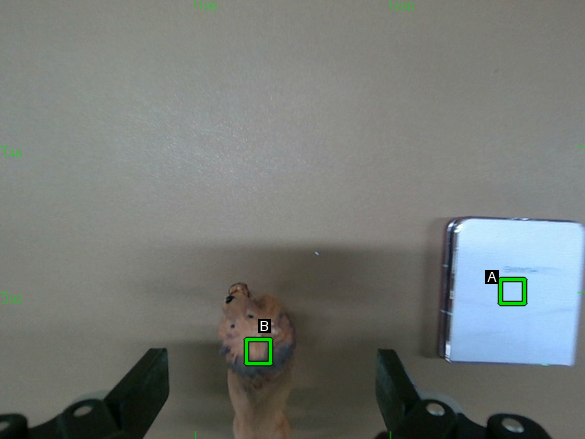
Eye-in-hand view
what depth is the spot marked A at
200 mm

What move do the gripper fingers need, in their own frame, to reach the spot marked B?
Left 5 mm, up 10 mm, back 17 mm

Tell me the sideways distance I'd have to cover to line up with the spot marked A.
Right 134 mm

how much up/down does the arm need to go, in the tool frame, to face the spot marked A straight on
Up 20 mm

